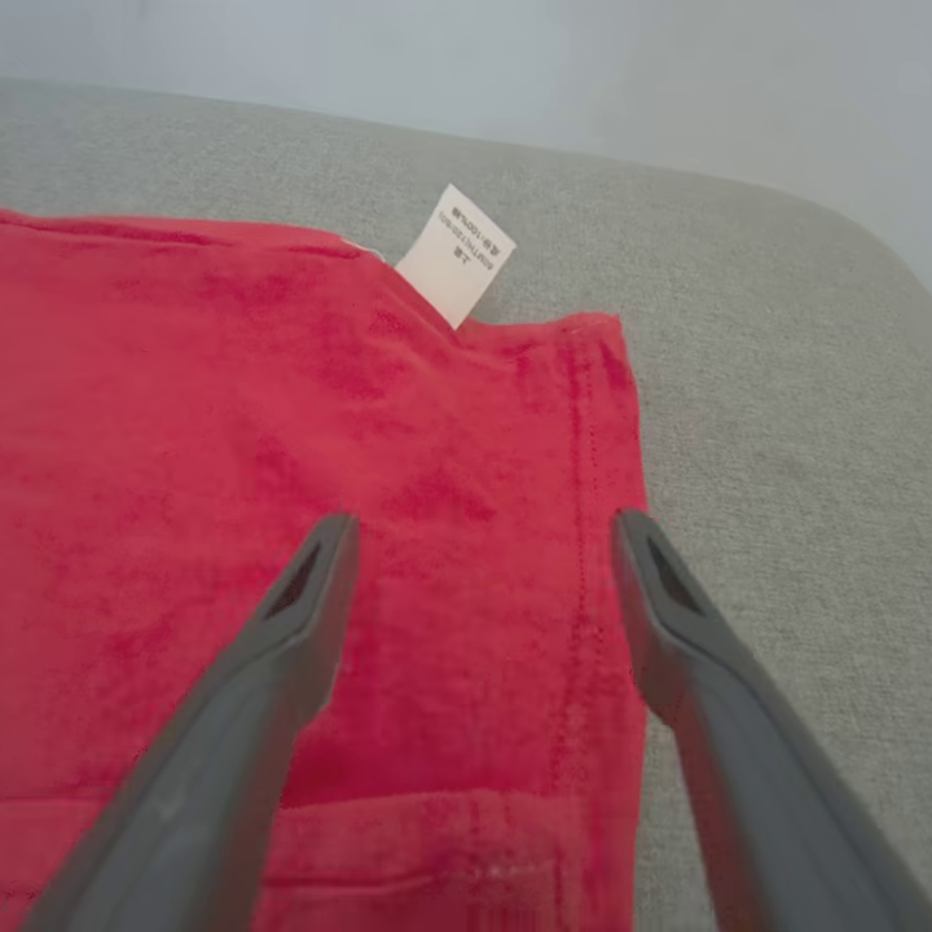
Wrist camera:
how wide the white care tag at (457, 254) is (m)? -> Just about 0.023 metres.
distance camera the jersey at (66, 390)
Measure in m. -> The camera is 0.153 metres from the jersey at (66, 390).
